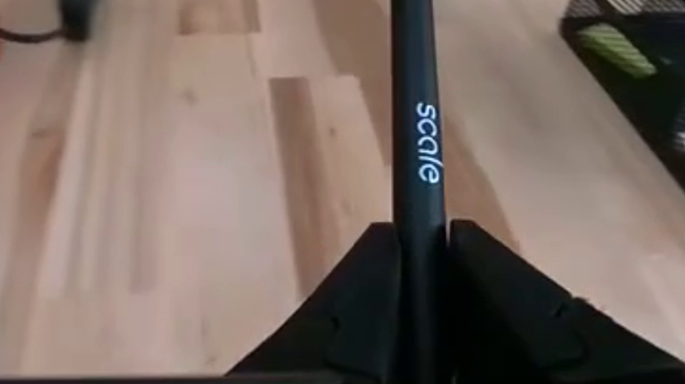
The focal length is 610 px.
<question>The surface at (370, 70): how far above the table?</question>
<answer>Its height is 0.0 inches.</answer>
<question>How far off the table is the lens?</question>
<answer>The camera is at 7.4 inches.</answer>
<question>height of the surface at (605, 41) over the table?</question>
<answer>It's 0.7 inches up.</answer>
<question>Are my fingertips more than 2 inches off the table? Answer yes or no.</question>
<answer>Yes</answer>
